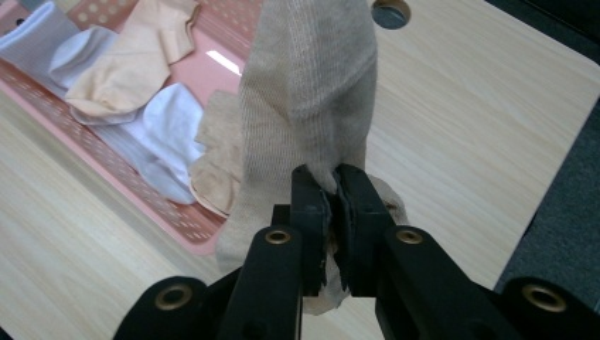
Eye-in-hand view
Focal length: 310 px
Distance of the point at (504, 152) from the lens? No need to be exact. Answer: 332 millimetres
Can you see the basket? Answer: yes
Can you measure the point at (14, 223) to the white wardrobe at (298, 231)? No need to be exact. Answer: I can't answer that: there isn't a white wardrobe in the photo.
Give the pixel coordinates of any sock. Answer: (307, 91)
